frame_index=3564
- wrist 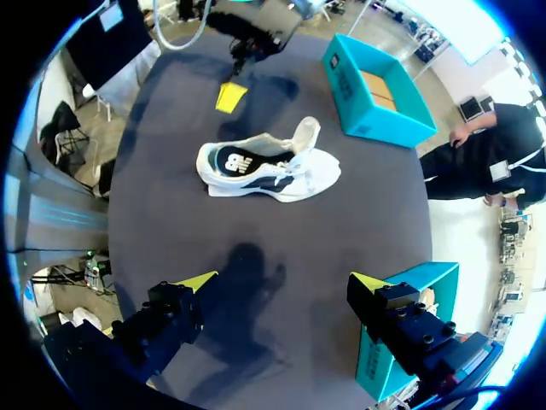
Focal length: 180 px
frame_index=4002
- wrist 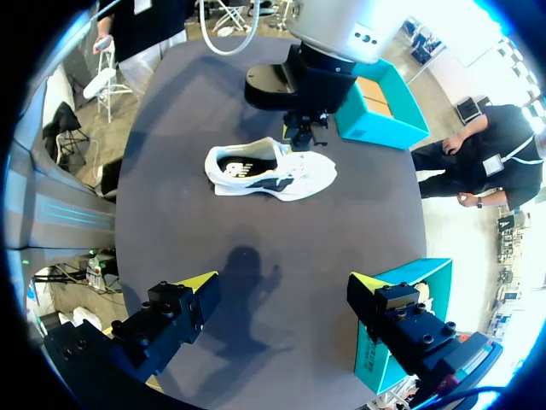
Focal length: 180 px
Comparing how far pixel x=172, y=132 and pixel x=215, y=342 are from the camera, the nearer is pixel x=215, y=342.
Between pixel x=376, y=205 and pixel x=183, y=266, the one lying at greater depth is pixel x=376, y=205.
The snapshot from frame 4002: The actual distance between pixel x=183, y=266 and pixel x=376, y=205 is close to 52.7 cm.
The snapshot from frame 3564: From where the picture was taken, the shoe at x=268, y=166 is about 27.8 cm away.
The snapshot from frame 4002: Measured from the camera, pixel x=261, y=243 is 39.3 cm away.
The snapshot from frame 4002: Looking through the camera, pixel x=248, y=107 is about 43.9 cm away.
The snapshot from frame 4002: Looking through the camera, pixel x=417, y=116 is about 44.0 cm away.
